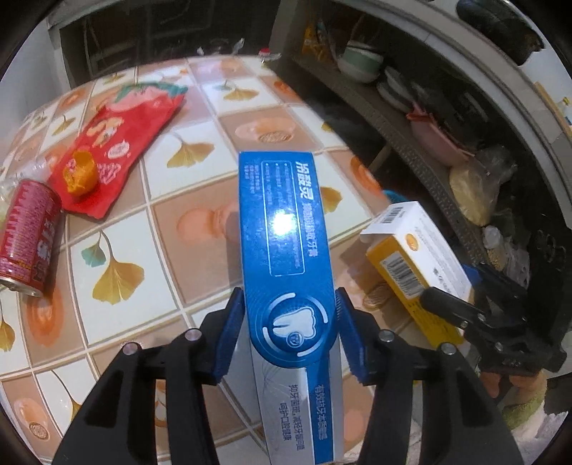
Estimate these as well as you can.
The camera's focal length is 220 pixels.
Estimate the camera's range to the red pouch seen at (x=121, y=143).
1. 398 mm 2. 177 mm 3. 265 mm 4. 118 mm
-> 2.
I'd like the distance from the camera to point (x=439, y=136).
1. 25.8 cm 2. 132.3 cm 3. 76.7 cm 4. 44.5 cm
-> 4.
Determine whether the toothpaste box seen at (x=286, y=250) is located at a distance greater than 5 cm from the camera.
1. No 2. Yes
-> 2.
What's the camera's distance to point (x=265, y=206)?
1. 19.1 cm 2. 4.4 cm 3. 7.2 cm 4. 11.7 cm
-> 4.
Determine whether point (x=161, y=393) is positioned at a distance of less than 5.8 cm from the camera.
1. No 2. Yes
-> 1.
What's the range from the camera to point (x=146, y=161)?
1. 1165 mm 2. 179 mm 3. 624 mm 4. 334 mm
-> 2.
